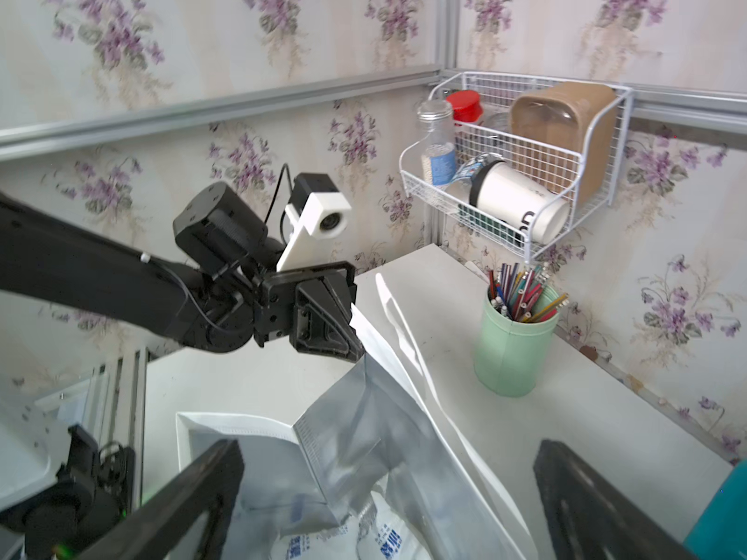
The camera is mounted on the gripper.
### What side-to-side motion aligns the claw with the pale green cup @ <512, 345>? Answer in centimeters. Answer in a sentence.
The left/right gap between the gripper fingers and the pale green cup @ <512, 345> measures 18.0 centimetres right.

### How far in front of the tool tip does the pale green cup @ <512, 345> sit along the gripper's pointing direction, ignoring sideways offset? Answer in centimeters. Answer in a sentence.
The gripper's remaining advance to be level with the pale green cup @ <512, 345> is 29.9 centimetres.

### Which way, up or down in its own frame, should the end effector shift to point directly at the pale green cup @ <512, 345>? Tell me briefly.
The gripper should go down.

